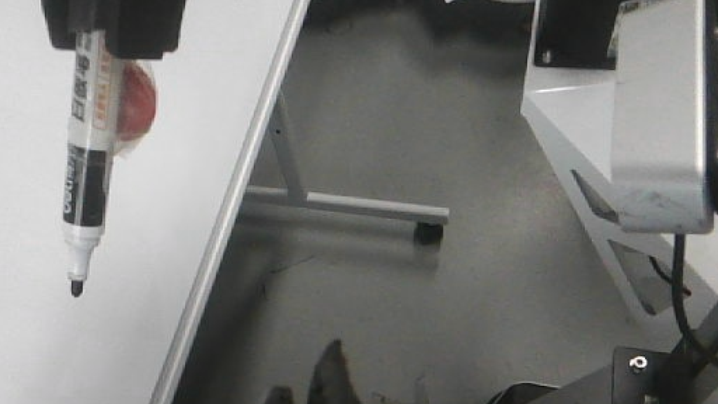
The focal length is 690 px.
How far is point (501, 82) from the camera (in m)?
1.618
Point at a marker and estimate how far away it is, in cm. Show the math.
Position in the image: (91, 122)
Edge pixels: (67, 162), (112, 166)
Apparent size = sqrt((112 - 67)^2 + (166 - 162)^2) = 45 px
Real size: about 1.4 cm
Depth = focal length * real size / apparent size = 690 * 1.4 / 45 = 21.5 cm
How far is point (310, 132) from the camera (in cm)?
162.3
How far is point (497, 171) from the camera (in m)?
1.492
